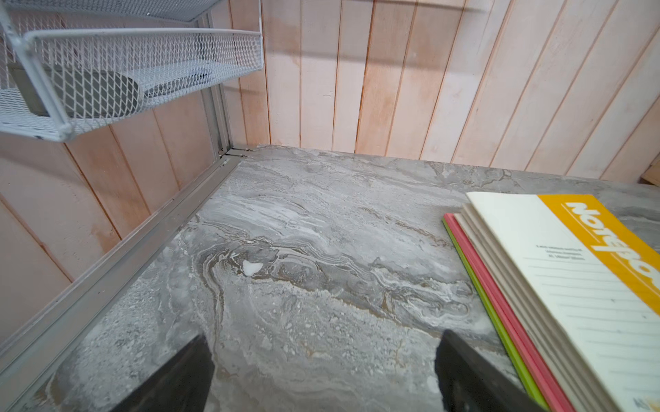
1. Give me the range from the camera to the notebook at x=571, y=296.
17.9 cm
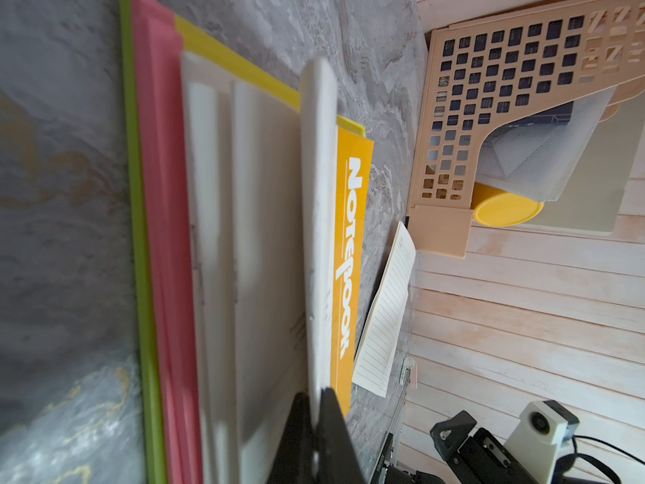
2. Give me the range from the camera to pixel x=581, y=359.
65.7 cm
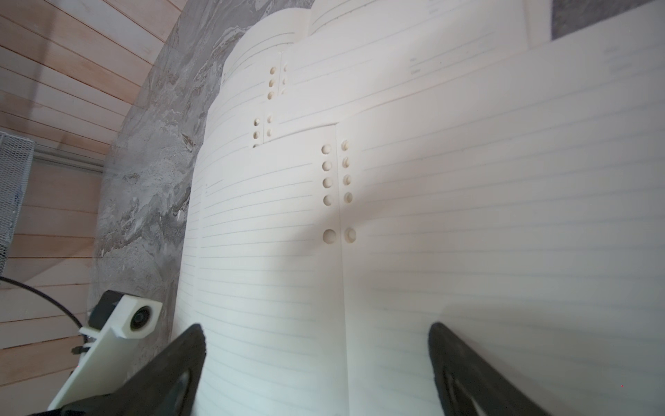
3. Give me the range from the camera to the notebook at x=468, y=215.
9.6 cm
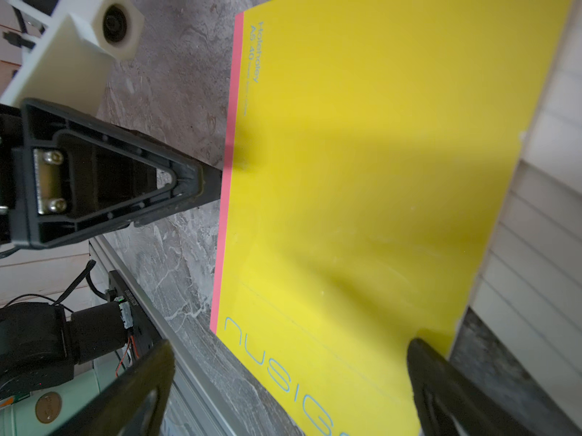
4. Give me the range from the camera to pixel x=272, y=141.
14.4 cm
